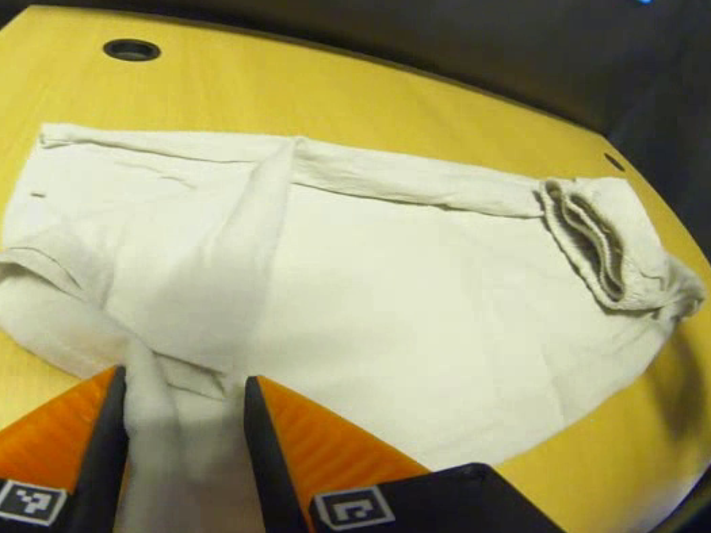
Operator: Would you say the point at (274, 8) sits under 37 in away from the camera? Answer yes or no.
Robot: yes
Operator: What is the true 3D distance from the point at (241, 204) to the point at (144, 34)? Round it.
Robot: Just about 12 in.
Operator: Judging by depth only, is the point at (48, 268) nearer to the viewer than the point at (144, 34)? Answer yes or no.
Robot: yes
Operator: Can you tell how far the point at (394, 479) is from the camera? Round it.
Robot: It's 4 in away.
